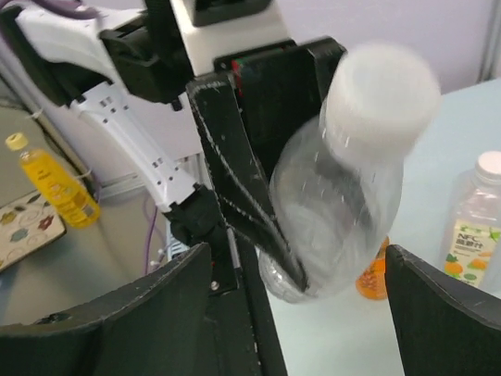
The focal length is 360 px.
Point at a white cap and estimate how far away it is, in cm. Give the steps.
Position in the image: (383, 97)
Endpoints: (382, 43), (382, 160)
Size in the image = 160 - 43 = 117 px
Real size ≈ 3.5 cm
Distance = focal length × real size / size in the image = 360 × 3.5 / 117 = 10.8 cm
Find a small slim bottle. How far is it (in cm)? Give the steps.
Position in the image: (72, 202)
Endpoints: (13, 134), (92, 224)
Size in the image = √((92 - 13)² + (224 - 134)²) = 120 px
Real size ≈ 22.3 cm
Distance = focal length × real size / size in the image = 360 × 22.3 / 120 = 66.9 cm
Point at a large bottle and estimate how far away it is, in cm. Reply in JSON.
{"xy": [385, 74], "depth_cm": 10.4}
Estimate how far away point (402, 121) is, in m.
0.10
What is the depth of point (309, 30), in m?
0.76
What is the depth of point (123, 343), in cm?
7.6
